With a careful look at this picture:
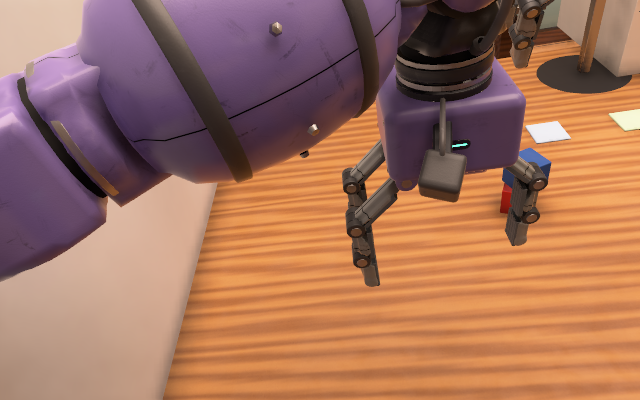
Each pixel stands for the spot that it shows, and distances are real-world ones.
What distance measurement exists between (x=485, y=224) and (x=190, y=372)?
18.39 inches

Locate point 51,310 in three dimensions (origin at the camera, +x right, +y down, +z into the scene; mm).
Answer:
(-230, 95, 389)

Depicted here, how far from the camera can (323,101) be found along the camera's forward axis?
8.10 inches

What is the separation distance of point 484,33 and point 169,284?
510 mm

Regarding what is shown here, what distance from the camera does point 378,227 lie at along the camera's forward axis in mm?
722

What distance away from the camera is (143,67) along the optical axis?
179mm

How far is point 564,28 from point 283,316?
3.326 ft

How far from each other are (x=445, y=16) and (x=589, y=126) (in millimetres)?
707

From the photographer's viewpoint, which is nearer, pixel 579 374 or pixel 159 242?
pixel 579 374

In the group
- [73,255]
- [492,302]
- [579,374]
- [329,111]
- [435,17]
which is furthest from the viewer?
[492,302]

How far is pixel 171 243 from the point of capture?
2.111 ft

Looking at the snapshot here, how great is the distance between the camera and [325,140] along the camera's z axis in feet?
3.082

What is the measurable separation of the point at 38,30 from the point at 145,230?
0.823 feet

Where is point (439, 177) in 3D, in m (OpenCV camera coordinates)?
(0.068, -0.013, 0.259)

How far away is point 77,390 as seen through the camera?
1.339 ft

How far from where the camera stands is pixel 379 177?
2.682 ft

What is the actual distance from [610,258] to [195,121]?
2.020 feet

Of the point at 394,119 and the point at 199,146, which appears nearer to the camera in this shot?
the point at 199,146

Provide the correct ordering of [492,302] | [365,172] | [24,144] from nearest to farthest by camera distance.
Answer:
[24,144]
[365,172]
[492,302]

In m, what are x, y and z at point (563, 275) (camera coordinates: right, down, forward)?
(0.320, 0.099, 0.598)

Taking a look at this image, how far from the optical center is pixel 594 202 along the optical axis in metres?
0.686

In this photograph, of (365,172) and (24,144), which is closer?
(24,144)

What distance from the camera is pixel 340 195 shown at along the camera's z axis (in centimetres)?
79.7
